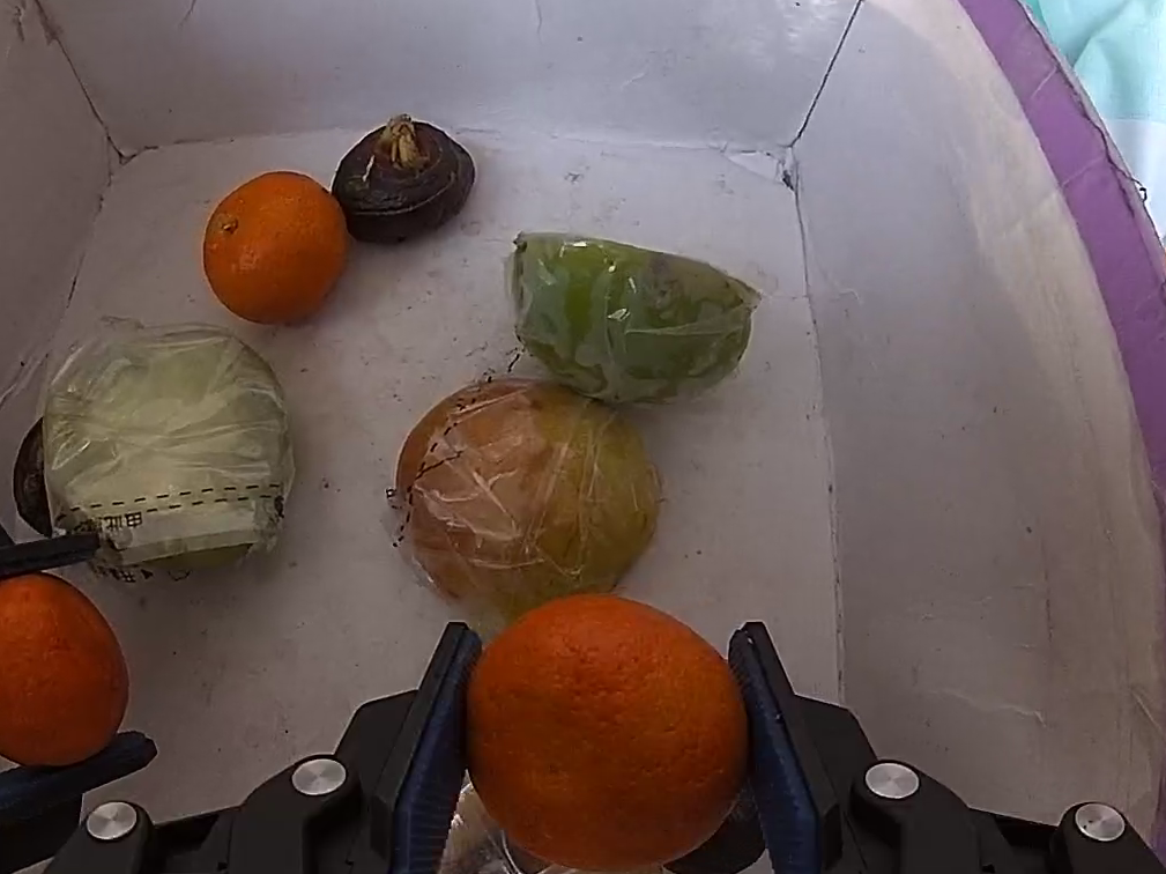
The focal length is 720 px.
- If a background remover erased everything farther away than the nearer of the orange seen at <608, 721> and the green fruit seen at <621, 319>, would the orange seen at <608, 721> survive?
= yes
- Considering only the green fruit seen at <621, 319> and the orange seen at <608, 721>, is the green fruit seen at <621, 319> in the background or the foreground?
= the background
